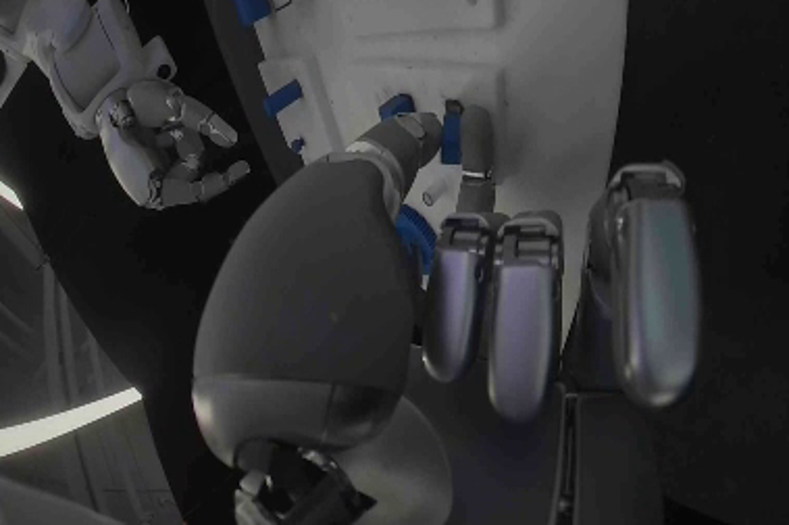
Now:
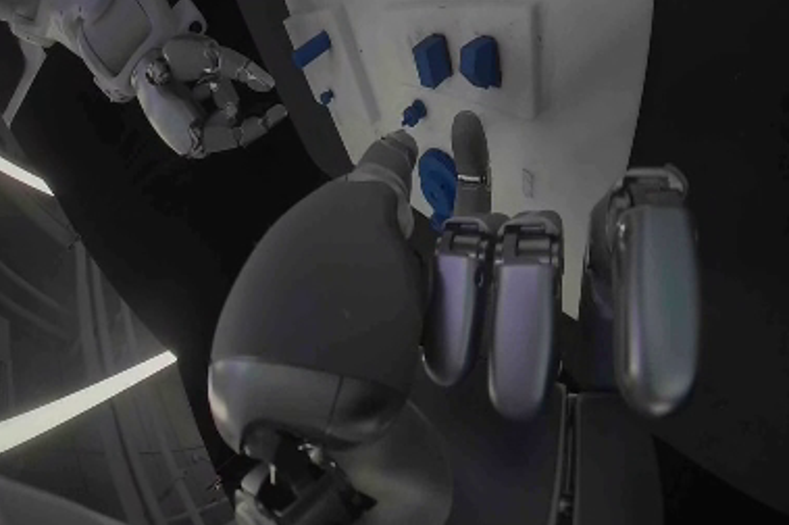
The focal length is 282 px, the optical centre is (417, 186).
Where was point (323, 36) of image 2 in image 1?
[295, 85]
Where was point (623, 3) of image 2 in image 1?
[591, 67]
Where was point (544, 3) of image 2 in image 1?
[509, 67]
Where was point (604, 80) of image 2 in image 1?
[571, 144]
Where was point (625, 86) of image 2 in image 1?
[593, 150]
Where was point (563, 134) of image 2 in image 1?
[530, 197]
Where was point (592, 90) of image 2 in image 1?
[559, 154]
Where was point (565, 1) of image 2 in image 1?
[531, 65]
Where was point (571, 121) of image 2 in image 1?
[538, 185]
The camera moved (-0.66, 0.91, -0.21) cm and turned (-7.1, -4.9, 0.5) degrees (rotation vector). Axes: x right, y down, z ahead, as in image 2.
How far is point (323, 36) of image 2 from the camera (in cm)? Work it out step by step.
Same point in image 1: (295, 85)
Lens distortion: too large to triangulate
Depth by eye: about 25.5 cm
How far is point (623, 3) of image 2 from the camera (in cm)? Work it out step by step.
Same point in image 1: (591, 67)
Lens distortion: too large to triangulate
Depth by eye: about 8.5 cm
